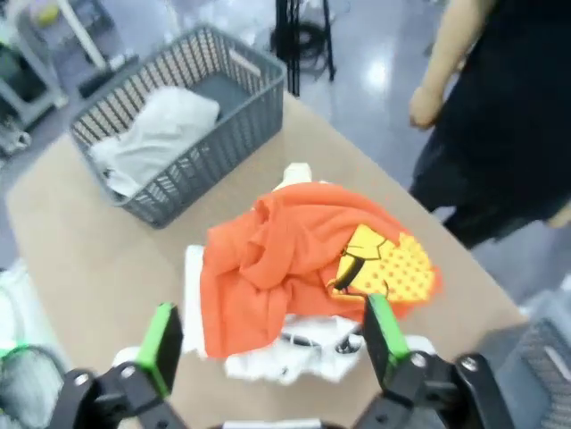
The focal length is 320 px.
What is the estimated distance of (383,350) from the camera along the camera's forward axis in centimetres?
10.8

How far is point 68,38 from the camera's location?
2.08 meters

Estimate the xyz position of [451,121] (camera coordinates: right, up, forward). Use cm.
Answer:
(32.3, 19.5, 55.6)

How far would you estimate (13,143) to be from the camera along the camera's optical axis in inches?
62.89

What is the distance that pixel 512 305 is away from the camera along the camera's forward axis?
412mm

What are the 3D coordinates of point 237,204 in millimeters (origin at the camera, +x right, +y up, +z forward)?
(-74, 27, 492)

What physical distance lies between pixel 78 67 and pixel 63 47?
539mm

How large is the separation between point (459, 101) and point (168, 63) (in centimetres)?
53.2

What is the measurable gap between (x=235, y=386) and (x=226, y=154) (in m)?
0.33

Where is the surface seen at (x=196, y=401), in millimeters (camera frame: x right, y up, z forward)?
(-125, -250, 393)

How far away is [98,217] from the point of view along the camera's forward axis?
498 mm

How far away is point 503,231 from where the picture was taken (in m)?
0.64

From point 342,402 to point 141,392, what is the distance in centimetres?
37.7

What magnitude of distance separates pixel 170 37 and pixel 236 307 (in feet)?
7.29

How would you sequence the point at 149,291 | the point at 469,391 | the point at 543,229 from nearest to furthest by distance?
the point at 469,391 → the point at 149,291 → the point at 543,229

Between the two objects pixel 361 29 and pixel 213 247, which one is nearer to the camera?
pixel 213 247

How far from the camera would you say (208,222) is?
484 millimetres

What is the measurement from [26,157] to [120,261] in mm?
1924

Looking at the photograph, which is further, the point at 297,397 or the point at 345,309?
the point at 297,397

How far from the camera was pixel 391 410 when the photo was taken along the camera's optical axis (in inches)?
3.00

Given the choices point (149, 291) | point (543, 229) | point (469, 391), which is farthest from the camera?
point (543, 229)

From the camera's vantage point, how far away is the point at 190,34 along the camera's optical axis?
18.93 inches

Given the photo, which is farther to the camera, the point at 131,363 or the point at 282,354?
the point at 282,354
